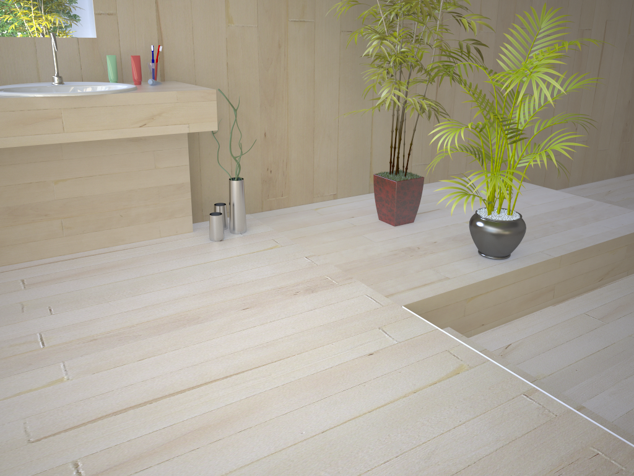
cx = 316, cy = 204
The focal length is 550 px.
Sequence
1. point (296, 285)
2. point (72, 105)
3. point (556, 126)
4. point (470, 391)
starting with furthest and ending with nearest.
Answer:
1. point (556, 126)
2. point (296, 285)
3. point (72, 105)
4. point (470, 391)

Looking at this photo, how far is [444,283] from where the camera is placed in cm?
233

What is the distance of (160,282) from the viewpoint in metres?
2.31

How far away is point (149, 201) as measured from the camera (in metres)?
2.74

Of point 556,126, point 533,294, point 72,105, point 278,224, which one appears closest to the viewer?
point 72,105

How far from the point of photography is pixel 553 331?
8.12ft

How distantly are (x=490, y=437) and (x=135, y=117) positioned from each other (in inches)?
67.4

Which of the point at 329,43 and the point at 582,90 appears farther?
the point at 582,90

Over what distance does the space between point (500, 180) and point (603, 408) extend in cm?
93

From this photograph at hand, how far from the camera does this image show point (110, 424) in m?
1.46

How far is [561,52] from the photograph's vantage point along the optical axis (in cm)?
440

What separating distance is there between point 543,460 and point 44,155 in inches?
88.1

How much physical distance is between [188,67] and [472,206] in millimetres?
1570

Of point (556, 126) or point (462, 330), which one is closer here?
point (462, 330)

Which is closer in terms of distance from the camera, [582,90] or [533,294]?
[533,294]

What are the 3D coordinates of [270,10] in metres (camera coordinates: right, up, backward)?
(-0.25, 1.06, -2.97)

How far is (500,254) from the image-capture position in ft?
8.38

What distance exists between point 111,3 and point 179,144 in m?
0.71

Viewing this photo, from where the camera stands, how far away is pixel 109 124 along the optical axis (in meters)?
2.16

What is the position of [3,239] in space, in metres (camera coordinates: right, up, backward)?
(-1.39, -0.15, -2.43)

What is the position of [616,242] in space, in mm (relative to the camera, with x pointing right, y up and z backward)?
(1590, -199, -2910)

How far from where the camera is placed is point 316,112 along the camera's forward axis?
3293 millimetres

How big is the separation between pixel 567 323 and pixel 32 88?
2.58 meters
